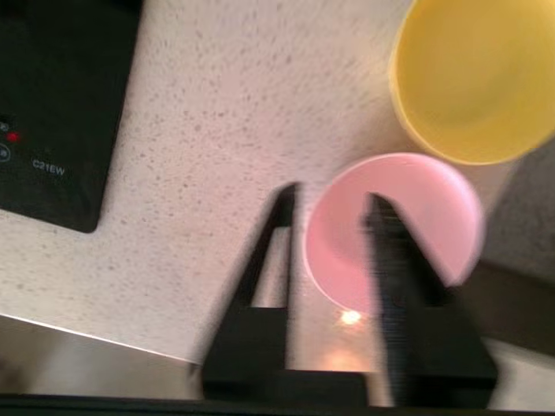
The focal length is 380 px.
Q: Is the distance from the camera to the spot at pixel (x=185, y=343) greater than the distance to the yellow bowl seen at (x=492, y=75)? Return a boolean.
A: true
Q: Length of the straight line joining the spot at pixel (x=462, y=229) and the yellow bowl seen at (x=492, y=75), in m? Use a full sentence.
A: The actual distance between the spot at pixel (x=462, y=229) and the yellow bowl seen at (x=492, y=75) is close to 0.111 metres.
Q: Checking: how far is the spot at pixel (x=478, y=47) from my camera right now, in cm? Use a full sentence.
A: The range from the camera to the spot at pixel (x=478, y=47) is 25.3 centimetres.
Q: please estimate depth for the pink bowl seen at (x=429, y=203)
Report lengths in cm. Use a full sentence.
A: Along the camera's viewing axis, the pink bowl seen at (x=429, y=203) is 27.7 centimetres out.
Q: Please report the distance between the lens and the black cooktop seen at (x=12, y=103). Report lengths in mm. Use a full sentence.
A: The black cooktop seen at (x=12, y=103) lies at roughly 257 millimetres from the camera.
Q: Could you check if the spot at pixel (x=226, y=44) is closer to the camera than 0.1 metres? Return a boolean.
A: false
